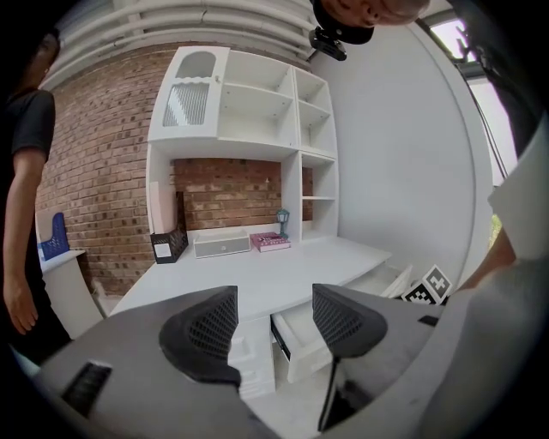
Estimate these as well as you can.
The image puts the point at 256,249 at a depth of 62.8 cm.
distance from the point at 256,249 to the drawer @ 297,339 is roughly 43.2 cm
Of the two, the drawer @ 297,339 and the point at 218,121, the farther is the point at 218,121.
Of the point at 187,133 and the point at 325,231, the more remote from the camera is the point at 325,231.
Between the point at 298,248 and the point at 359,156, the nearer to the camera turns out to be the point at 298,248.
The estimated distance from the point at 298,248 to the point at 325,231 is 35.1 cm.
